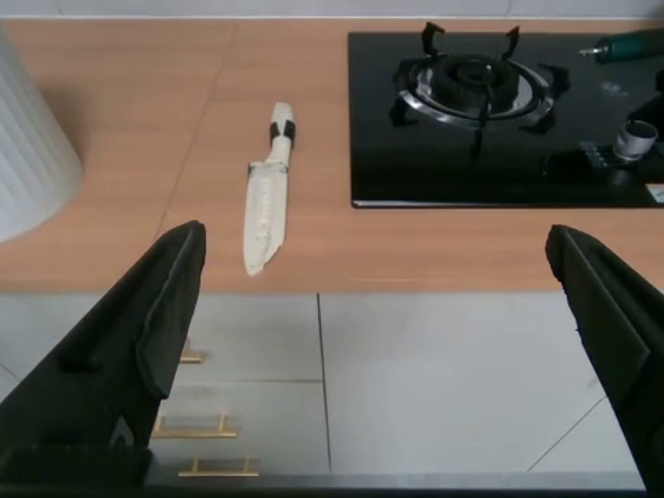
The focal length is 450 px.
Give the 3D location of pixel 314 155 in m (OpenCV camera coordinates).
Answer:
(-0.018, -0.101, 0.492)

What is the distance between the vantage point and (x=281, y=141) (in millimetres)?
482

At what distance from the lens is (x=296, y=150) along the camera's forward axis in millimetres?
496

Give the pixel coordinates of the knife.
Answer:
(267, 205)

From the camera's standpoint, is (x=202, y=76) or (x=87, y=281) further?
(x=202, y=76)

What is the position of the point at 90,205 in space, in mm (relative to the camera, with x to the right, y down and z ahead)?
(-245, -45, 468)

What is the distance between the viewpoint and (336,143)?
50.4cm

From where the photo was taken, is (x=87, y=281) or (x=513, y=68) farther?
(x=513, y=68)

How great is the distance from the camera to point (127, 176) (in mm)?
488

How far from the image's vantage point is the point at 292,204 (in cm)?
45.2

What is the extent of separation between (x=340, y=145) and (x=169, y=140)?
0.196 metres

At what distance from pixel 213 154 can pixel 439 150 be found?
24.7 centimetres

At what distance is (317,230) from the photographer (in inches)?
17.05

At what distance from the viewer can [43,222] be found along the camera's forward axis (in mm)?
461

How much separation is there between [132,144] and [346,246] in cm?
28.3

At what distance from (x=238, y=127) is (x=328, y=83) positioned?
0.133 meters

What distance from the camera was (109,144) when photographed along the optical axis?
519 millimetres
